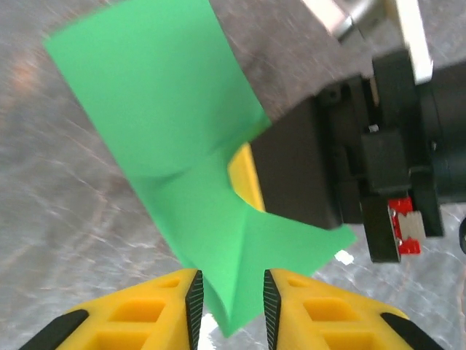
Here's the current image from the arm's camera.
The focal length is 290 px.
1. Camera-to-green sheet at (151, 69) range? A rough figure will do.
17 centimeters
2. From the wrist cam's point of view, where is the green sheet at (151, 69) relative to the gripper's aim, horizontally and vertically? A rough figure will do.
Left by 5 centimeters, then up by 6 centimeters
